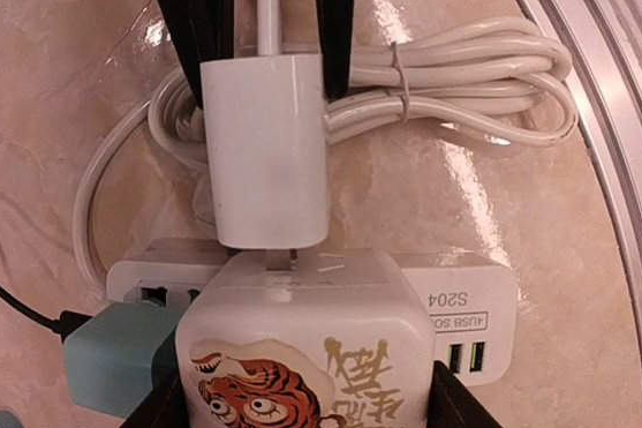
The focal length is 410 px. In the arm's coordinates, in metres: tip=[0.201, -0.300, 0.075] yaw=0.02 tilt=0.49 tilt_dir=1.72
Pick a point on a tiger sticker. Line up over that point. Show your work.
Tiger sticker: at (271, 403)
Where the gripper would land: (304, 385)
Gap right in the image ~ -0.005 m
Gap up in the image ~ 0.004 m
Image right, in the arm's axes = (cos(yaw), sin(yaw)) = (cos(0.02), sin(0.02)) = (1.000, 0.020)
Image up, in the arm's axes = (-sin(yaw), cos(yaw)) = (-0.020, 1.000)
Move = gap right * image right + gap up * image up = -0.005 * (1.000, 0.020) + 0.004 * (-0.020, 1.000) = (-0.005, 0.004) m
Goal = tip + move = (0.201, -0.300) + (-0.005, 0.004) = (0.196, -0.296) m
Length of the move = sqrt((-0.005)**2 + 0.004**2) = 0.006 m
Lined up before the move (within 0.02 m)? 0.006 < 0.02, so yes
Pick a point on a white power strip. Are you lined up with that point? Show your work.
White power strip: at (466, 292)
Where the gripper would land: (304, 385)
Gap right in the image ~ 0.056 m
Gap up in the image ~ 0.012 m
Image right, in the arm's axes = (cos(yaw), sin(yaw)) = (cos(0.02), sin(0.02)) = (1.000, 0.020)
Image up, in the arm's axes = (-sin(yaw), cos(yaw)) = (-0.020, 1.000)
Move = gap right * image right + gap up * image up = 0.056 * (1.000, 0.020) + 0.012 * (-0.020, 1.000) = (0.056, 0.013) m
Goal = tip + move = (0.201, -0.300) + (0.056, 0.013) = (0.257, -0.287) m
Length of the move = sqrt(0.056**2 + 0.013**2) = 0.057 m
Lined up (within 0.02 m)? 0.057 >= 0.02, so no
